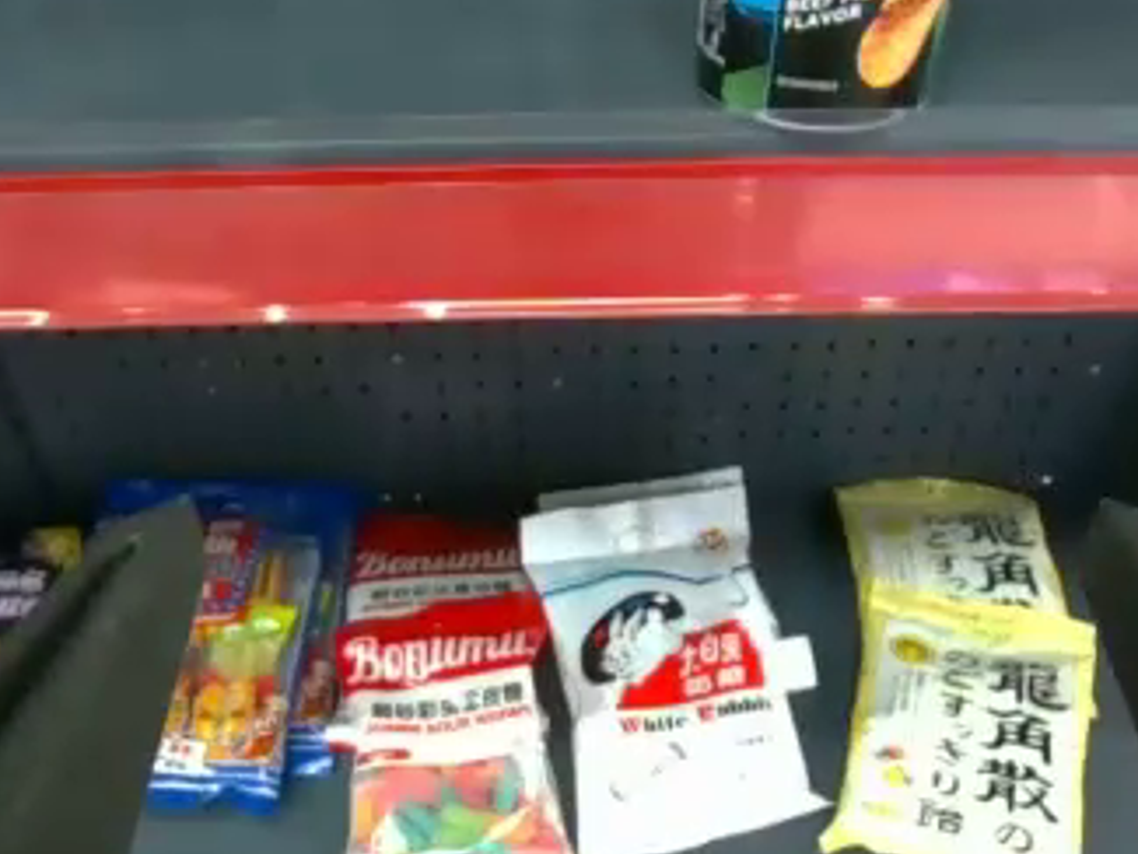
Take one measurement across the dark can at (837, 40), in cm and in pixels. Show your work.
Real span ~ 5.9 cm
Edge pixels: (698, 40), (933, 40)
Span in the image = 933 - 698 = 235 px
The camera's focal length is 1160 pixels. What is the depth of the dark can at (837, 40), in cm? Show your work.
Distance = focal length * real span / span in the image = 1160 * 5.9 / 235 = 29.1 cm
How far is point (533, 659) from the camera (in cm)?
65.0
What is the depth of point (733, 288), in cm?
30.9
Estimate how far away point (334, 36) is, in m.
0.350
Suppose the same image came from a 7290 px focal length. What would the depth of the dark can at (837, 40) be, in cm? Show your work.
Distance = focal length * real span / span in the image = 7290 * 5.9 / 235 = 183.0 cm
